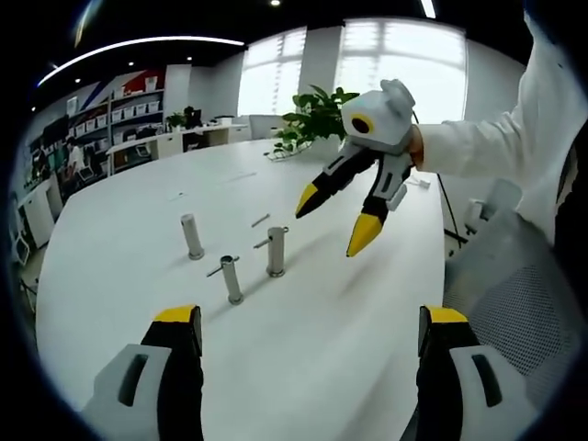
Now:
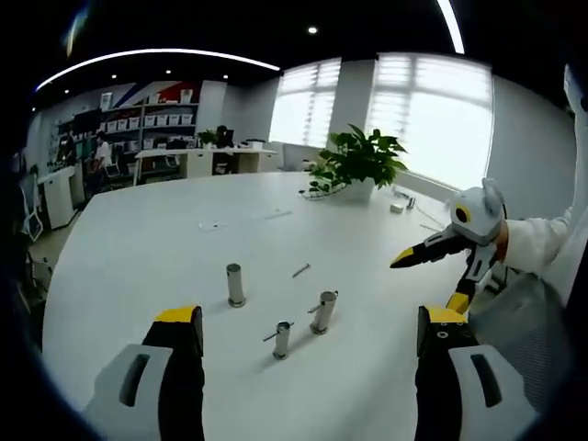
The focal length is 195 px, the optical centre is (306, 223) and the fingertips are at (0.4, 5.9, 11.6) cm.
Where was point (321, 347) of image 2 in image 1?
[277, 289]
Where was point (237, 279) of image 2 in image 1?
[192, 229]
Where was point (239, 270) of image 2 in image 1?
[192, 220]
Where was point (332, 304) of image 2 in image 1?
[281, 239]
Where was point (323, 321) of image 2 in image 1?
[277, 260]
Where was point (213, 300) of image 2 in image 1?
[175, 257]
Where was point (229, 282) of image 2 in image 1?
[185, 234]
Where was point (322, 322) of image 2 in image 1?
[277, 263]
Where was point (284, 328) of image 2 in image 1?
[227, 262]
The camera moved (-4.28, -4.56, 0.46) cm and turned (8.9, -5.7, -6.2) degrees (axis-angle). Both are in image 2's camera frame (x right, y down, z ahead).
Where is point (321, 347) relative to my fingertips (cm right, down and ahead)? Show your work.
In image 1: (277, 289)
Lens distortion: too large to triangulate
Depth ~ 21.2 cm
Right of the camera ~ 1.8 cm
Down from the camera ~ 15.9 cm
From the fingertips = (right, down, depth) - fingertips = (1.8, 15.9, 21.2) - (0.4, 5.9, 11.6) = (1.4, 10.0, 9.6) cm
Would the fingertips close on that exact spot? no
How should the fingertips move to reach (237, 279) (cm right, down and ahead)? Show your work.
In image 1: (192, 229)
Lens distortion: too large to triangulate
Depth ~ 23.7 cm
Right of the camera ~ -9.1 cm
Down from the camera ~ 7.3 cm
From the fingertips = (right, down, depth) - fingertips = (-9.1, 7.3, 23.7) - (0.4, 5.9, 11.6) = (-9.5, 1.4, 12.1) cm
Would the fingertips close on that exact spot? no
